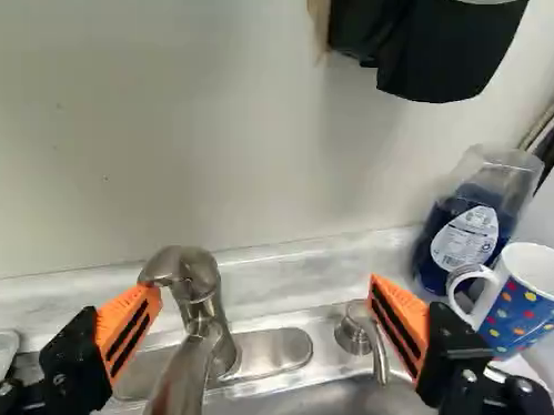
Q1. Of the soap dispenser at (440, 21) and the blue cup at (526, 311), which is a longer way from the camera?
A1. the blue cup

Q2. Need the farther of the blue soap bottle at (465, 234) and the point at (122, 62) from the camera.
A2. the blue soap bottle at (465, 234)

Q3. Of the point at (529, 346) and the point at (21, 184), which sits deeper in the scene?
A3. the point at (529, 346)

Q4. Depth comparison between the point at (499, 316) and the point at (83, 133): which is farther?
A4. the point at (499, 316)

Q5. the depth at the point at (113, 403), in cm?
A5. approximately 29 cm

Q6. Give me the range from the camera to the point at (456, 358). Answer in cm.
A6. approximately 11 cm

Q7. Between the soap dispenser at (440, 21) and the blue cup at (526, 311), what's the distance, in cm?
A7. approximately 30 cm

